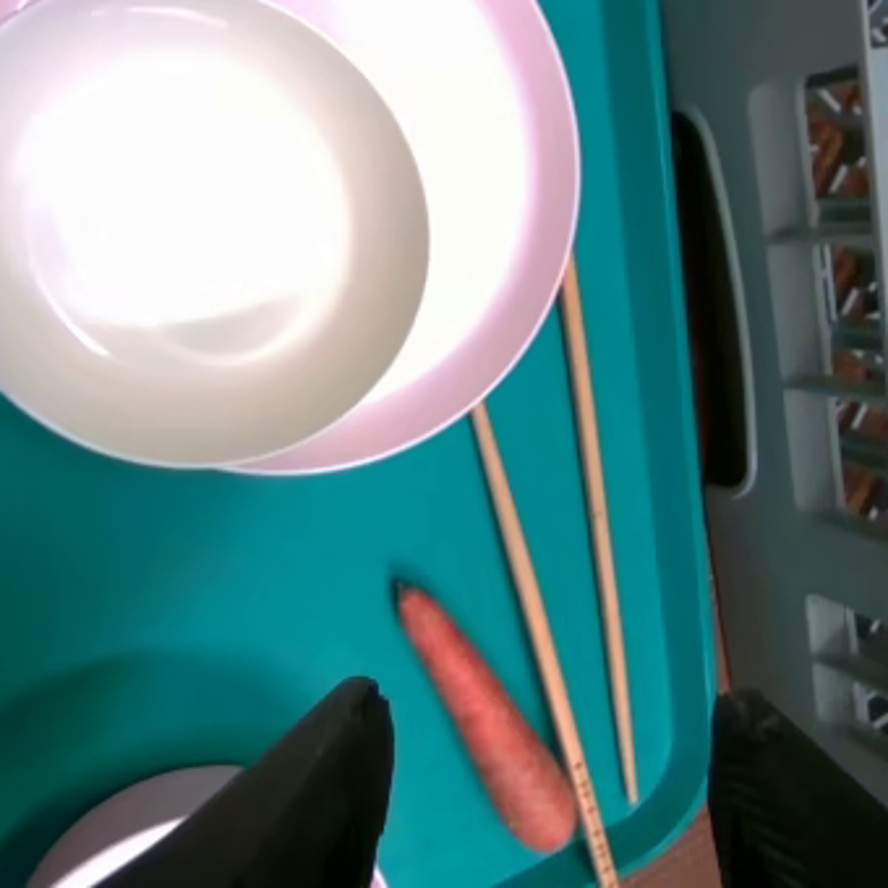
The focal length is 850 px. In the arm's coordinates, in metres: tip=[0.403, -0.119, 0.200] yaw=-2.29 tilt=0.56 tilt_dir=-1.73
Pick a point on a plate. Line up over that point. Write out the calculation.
Plate: at (427, 11)
Spot straight below the gripper: (268, 443)
Offset right in the image ~ 0.058 m
Offset up in the image ~ 0.133 m
Image right, in the arm's axes = (cos(yaw), sin(yaw)) = (cos(-2.29), sin(-2.29)) = (-0.659, -0.752)
Image up, in the arm's axes = (-sin(yaw), cos(yaw)) = (0.752, -0.659)
Move = offset right * image right + offset up * image up = 0.058 * (-0.659, -0.752) + 0.133 * (0.752, -0.659) = (0.062, -0.131) m
Goal = tip + move = (0.403, -0.119) + (0.062, -0.131) = (0.465, -0.250) m
Distance to move = sqrt(0.062**2 + (-0.131)**2) = 0.145 m
Lined up before the move (within 0.02 m)? 0.145 >= 0.02, so no
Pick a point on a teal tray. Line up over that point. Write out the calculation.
Teal tray: at (32, 622)
Spot straight below the gripper: (268, 443)
Offset right in the image ~ -0.066 m
Offset up in the image ~ -0.054 m
Image right, in the arm's axes = (cos(yaw), sin(yaw)) = (cos(-2.29), sin(-2.29)) = (-0.659, -0.752)
Image up, in the arm's axes = (-sin(yaw), cos(yaw)) = (0.752, -0.659)
Move = offset right * image right + offset up * image up = -0.066 * (-0.659, -0.752) + (-0.054) * (0.752, -0.659) = (0.003, 0.085) m
Goal = tip + move = (0.403, -0.119) + (0.003, 0.085) = (0.406, -0.034) m
Distance to move = sqrt(0.003**2 + 0.085**2) = 0.085 m
Lined up before the move (within 0.02 m)? 0.085 >= 0.02, so no
